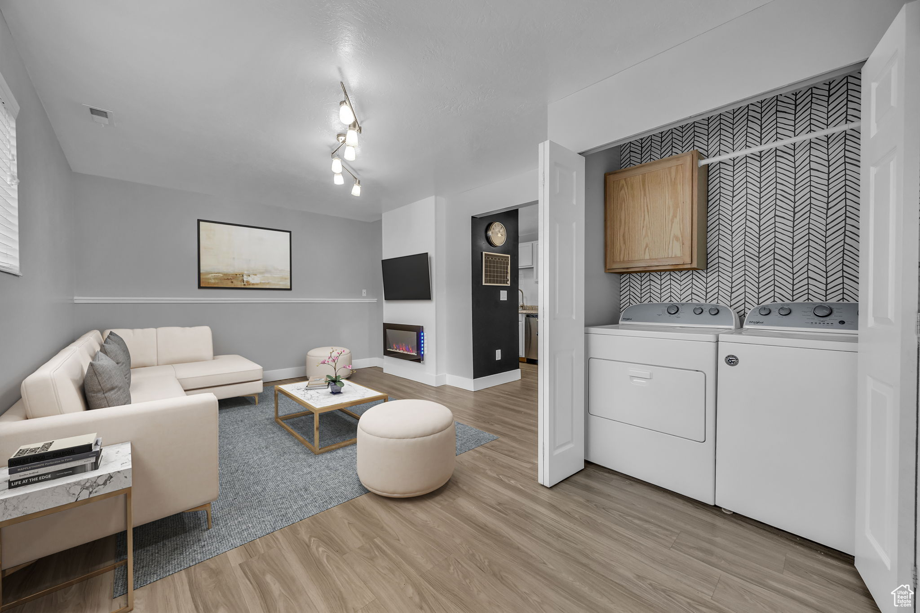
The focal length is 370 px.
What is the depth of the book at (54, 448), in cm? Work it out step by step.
Edges: (8, 458), (99, 440)
Actual span ≈ 31.6 cm
Span in the image = √((99 − 8)² + (458 − 440)²) = 93 px
Depth = focal length × actual span ÷ span in the image = 370 × 31.6 ÷ 93 = 125.7 cm
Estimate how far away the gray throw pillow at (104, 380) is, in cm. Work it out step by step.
Edges: (98, 350), (98, 408)
Actual span ≈ 29.5 cm
Span in the image = 408 − 350 = 58 px
Depth = focal length × actual span ÷ span in the image = 370 × 29.5 ÷ 58 = 188.2 cm
